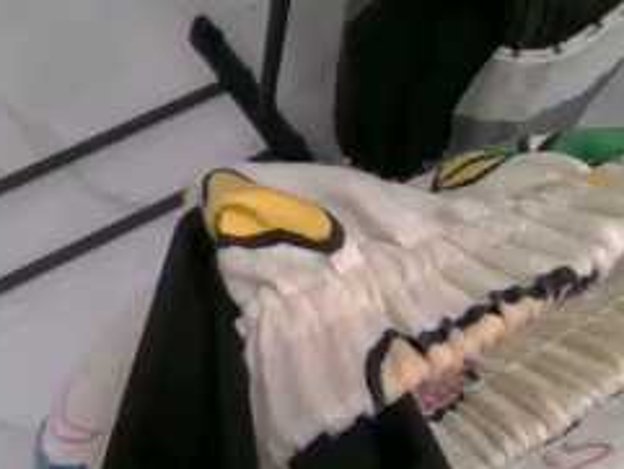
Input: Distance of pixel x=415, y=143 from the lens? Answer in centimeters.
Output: around 86.9 centimeters
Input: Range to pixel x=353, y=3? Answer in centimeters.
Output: around 107.7 centimeters
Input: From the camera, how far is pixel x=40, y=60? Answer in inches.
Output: around 49.5 inches
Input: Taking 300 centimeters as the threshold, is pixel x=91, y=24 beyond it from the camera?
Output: no
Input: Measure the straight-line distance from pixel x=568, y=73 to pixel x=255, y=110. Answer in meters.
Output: around 0.498 meters
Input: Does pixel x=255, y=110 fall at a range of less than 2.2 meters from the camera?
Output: yes
